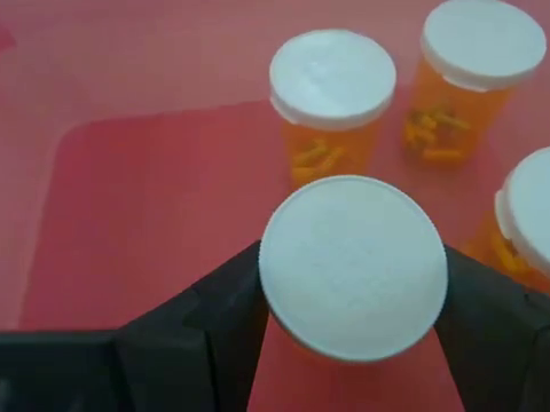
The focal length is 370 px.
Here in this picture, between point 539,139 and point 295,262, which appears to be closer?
point 295,262

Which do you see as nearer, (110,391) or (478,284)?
(110,391)

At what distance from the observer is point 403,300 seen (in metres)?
0.082

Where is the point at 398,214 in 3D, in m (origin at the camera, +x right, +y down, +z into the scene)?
(0.032, 0.002, 0.092)

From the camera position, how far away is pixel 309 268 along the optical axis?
0.088 m

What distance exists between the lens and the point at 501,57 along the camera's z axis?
0.131 metres

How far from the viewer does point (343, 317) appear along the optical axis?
0.270 feet

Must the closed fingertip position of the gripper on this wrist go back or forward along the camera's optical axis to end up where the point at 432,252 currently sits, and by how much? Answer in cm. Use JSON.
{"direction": "back", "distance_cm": 2.1}

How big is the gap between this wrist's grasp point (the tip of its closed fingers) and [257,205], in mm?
85

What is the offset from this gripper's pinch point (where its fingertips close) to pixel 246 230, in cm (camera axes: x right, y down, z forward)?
(-3.5, -0.6, 7.1)

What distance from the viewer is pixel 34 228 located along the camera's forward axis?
0.193m

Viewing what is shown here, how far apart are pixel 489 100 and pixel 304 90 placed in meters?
0.076

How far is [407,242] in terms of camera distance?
0.291 feet

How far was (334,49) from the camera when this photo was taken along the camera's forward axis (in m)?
0.141

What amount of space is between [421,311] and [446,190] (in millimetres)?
114

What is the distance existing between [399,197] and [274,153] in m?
0.112

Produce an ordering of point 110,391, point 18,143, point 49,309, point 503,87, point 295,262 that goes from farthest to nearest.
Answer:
1. point 18,143
2. point 49,309
3. point 503,87
4. point 295,262
5. point 110,391

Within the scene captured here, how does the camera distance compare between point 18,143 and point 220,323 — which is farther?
point 18,143

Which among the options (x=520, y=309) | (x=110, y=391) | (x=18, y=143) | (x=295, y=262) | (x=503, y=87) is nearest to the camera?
(x=110, y=391)

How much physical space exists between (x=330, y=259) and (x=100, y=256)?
134 mm

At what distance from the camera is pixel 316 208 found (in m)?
0.095

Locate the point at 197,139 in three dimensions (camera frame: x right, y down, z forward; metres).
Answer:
(-0.042, -0.037, 0.208)

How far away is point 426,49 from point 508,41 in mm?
31

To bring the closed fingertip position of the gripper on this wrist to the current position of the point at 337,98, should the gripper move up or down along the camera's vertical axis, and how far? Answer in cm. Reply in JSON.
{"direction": "up", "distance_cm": 5.7}

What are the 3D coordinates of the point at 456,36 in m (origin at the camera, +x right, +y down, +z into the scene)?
(0.072, -0.068, 0.138)

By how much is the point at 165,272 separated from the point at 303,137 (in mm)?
89

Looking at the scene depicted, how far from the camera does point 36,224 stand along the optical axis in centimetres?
19.4
